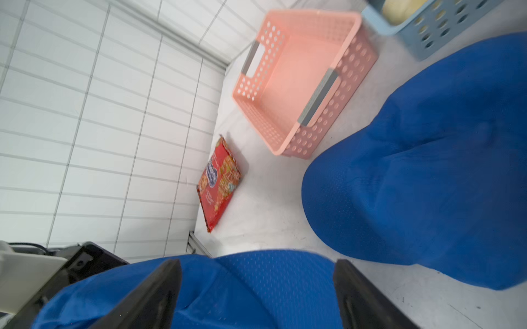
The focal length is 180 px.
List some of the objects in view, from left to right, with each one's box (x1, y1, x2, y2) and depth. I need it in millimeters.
red snack bag: [197, 135, 241, 232], 578 mm
pink plastic basket: [233, 10, 378, 159], 425 mm
blue plastic basket: [362, 0, 503, 60], 197 mm

